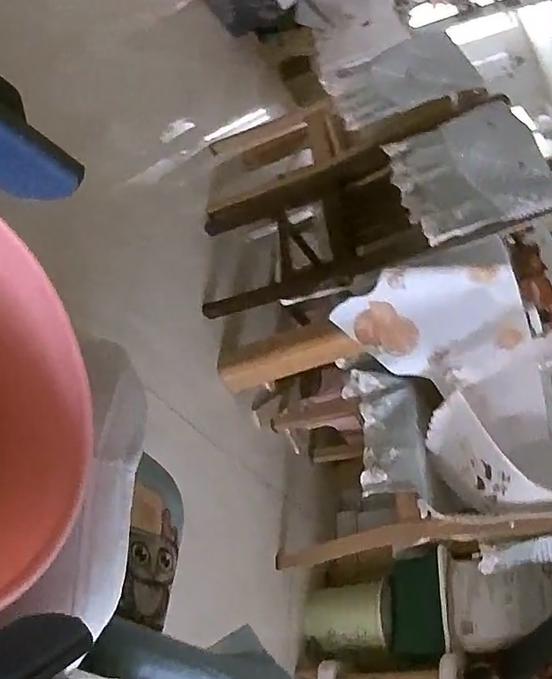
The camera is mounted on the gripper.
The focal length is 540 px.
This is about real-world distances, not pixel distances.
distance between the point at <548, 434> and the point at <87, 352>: 123 cm
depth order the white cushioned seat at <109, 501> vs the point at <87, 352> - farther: the point at <87, 352>
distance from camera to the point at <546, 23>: 332 cm
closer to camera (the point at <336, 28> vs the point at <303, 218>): the point at <303, 218>
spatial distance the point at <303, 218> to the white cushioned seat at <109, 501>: 139 cm
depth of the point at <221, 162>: 189 cm
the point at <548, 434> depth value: 125 cm
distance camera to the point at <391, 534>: 126 cm
